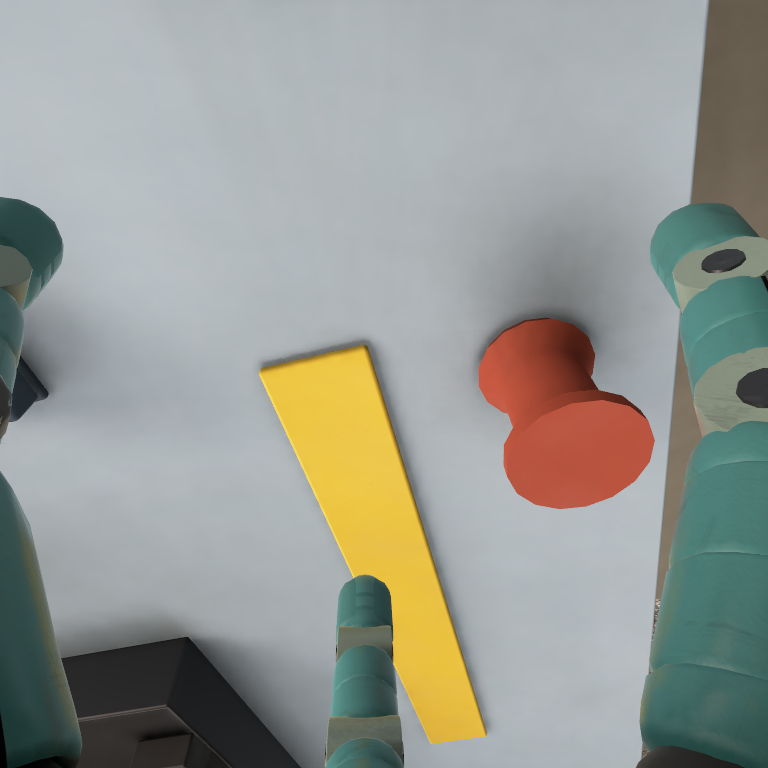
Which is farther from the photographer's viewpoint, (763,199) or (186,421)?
(763,199)

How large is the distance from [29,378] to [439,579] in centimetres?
24.4

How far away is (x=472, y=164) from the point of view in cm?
18.6

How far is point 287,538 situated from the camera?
29.9cm

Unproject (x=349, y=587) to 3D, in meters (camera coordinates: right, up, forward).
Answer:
(-0.012, -0.068, 0.175)

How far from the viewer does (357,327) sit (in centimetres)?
22.2

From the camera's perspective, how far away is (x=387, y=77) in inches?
6.69

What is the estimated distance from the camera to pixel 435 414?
25.0cm

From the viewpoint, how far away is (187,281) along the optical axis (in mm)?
208

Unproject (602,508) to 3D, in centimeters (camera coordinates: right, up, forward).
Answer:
(12.3, -7.0, 29.2)

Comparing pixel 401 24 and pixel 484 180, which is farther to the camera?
pixel 484 180

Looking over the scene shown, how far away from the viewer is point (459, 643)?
14.50 inches

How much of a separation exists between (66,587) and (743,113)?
3.767 ft

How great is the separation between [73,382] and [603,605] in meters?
0.34

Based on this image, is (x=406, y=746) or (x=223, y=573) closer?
(x=223, y=573)

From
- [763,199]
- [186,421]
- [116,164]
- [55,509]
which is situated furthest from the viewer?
[763,199]

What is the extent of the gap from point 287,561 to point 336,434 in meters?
0.11

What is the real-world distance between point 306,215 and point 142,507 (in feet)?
0.61

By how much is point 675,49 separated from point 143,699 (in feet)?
1.37

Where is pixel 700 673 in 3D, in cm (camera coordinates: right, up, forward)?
(3.0, -2.7, 4.9)

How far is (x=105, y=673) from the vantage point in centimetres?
34.4

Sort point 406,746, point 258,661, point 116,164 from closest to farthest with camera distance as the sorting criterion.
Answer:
point 116,164
point 258,661
point 406,746

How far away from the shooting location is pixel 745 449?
0.06 m
